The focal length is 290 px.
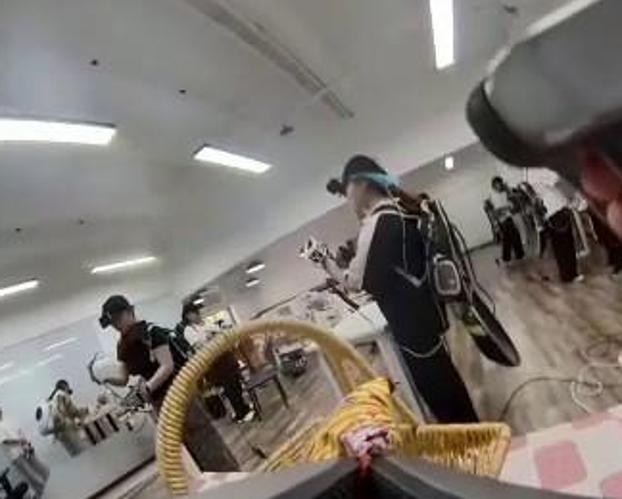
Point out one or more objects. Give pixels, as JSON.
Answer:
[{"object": "basket", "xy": [467, 448]}]

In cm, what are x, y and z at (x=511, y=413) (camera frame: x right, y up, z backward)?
(116.5, -91.9, -126.0)

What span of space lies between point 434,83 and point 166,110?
3628mm

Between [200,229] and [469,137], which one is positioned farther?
[200,229]

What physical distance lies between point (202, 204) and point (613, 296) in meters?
5.930

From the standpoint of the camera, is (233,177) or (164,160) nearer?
(164,160)

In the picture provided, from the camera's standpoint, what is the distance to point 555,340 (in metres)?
1.709

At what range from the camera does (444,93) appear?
13.048 ft

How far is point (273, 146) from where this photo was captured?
4.728 meters

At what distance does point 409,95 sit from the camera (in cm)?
412.9

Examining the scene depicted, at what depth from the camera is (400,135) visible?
4.283 metres

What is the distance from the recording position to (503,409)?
4.333ft

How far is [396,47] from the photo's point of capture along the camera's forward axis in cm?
314.9

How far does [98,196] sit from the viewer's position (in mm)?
3862

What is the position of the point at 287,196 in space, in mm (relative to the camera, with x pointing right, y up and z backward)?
(-399, 882, -4900)

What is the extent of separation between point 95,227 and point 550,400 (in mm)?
6155

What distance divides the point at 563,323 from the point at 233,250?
4963mm

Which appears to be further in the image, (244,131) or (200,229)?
(200,229)
